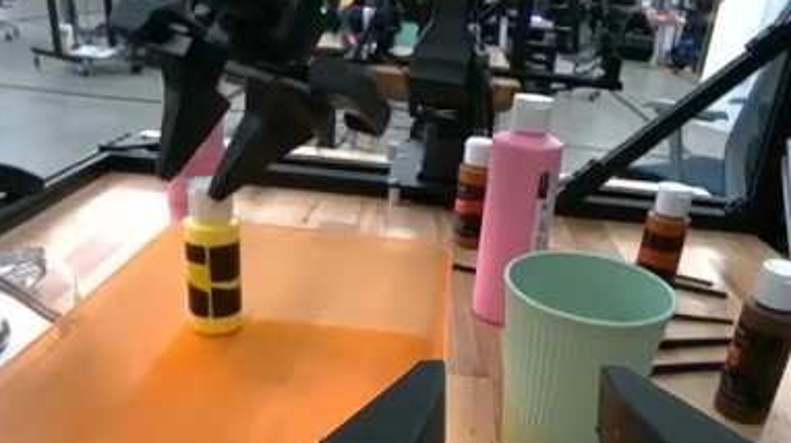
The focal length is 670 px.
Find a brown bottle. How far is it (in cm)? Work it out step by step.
Position in the image: (771, 315)
Edges: (736, 332), (789, 350)
Span in pixels = √((789 - 736)² + (350 - 332)²) = 56 px
Physical span ≈ 3.7 cm
Depth = focal length × physical span / span in pixels = 670 × 3.7 / 56 = 44.3 cm
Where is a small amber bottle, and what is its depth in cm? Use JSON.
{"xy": [669, 218], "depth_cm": 54.8}
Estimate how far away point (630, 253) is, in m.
0.80
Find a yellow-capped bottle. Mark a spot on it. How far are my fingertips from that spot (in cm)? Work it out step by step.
Where the fingertips would meet: at (526, 406), depth ≈ 11.0 cm
Yellow-capped bottle: at (208, 222), depth ≈ 44.2 cm
Ahead = object depth - fingertip depth = 44.2 - 11.0 = 33.2 cm
Right of the fingertips ≈ -17.9 cm
Down from the fingertips ≈ -6.3 cm
Total distance = √(ahead² + right² + down²) = √(33.2² + (-17.9)² + (-6.3)²) = 38.2 cm
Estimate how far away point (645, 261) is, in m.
0.58
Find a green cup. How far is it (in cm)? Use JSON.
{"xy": [587, 326], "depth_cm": 30.4}
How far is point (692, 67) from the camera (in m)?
4.27
